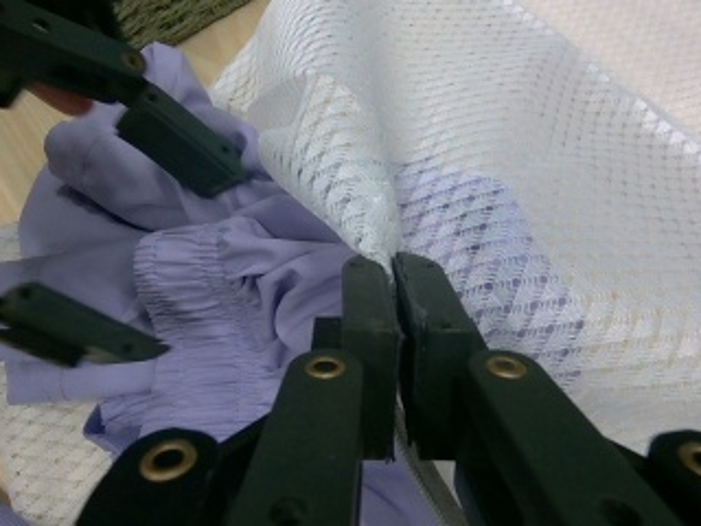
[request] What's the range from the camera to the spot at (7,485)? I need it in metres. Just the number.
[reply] 0.177
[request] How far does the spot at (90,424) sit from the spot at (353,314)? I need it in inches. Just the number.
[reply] 5.6
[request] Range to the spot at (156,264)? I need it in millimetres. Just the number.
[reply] 165
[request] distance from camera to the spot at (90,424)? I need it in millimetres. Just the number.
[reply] 172
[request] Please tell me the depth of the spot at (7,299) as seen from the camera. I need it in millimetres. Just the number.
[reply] 112
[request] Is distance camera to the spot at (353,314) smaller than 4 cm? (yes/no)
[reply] No
